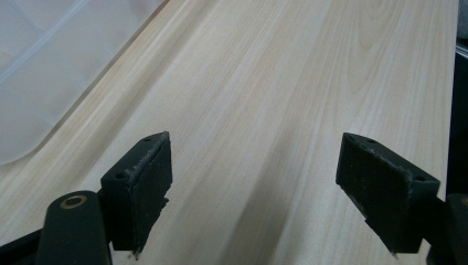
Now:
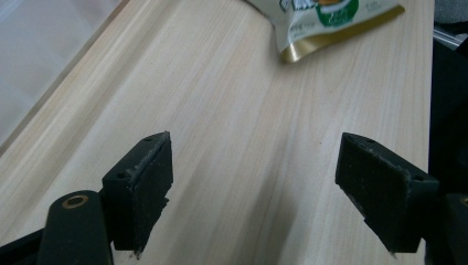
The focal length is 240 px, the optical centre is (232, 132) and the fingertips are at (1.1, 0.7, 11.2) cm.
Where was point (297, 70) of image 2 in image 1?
[323, 70]
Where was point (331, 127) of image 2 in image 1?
[354, 125]
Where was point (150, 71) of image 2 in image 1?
[188, 64]
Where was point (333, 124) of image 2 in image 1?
[356, 122]
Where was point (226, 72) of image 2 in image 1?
[257, 69]
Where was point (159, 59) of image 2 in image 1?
[196, 53]
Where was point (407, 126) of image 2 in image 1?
[428, 129]
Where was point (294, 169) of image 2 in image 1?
[317, 163]
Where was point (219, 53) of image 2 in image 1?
[251, 51]
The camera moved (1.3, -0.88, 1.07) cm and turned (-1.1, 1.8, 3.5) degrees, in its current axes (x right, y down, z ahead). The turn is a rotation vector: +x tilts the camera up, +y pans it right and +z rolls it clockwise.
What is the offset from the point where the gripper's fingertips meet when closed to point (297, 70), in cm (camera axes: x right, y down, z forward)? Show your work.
In image 1: (323, 70)
Lens distortion: small
Corrected for the turn = (323, 70) rotated by (1.1, -1.8, -3.5) degrees = (311, 61)
Parallax in x = 311 - 297 = 14 px
Pixels from centre = 311 - 232 = 79 px
Depth = (focal length · move right - pixels from centre · move ahead) / parallax = (240 · 1.3 - 79 · 1.07) / 14 = (312 - 84.53) / 14 = 227.47 / 14 = 16.2 cm
Right of the camera = (x - centre x) · depth / focal length = (297 - 232) · 16.2 / 240 = 4.4 cm
Down from the camera = (y - centre y) · depth / focal length = (70 - 132) · 16.2 / 240 = -4.2 cm
Offset = (right, down, depth) - fingertips = (4.4, -4.2, 16.2) - (1.1, 0.7, 11.2) = (3.3, -4.9, 5.0) cm
Would closing now pinch that exact spot? no
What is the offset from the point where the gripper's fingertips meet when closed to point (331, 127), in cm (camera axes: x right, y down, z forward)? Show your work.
In image 1: (354, 125)
Lens distortion: small
Corrected for the turn = (354, 125) rotated by (1.1, -1.8, -3.5) degrees = (344, 113)
Parallax in y = 113 - 127 = -14 px
Pixels from centre = 113 - 132 = -19 px
Depth = (focal length · move down - pixels from centre · move ahead) / parallax = (240 · (-0.88) - (-19) · 1.07) / (-14) = (-211.2 - (-20.33)) / (-14) = -190.87 / (-14) = 13.6 cm
Right of the camera = (x - centre x) · depth / focal length = (331 - 232) · 13.6 / 240 = 5.6 cm
Down from the camera = (y - centre y) · depth / focal length = (127 - 132) · 13.6 / 240 = -0.3 cm
Offset = (right, down, depth) - fingertips = (5.6, -0.3, 13.6) - (1.1, 0.7, 11.2) = (4.5, -1.0, 2.4) cm
Would closing now pinch that exact spot? no
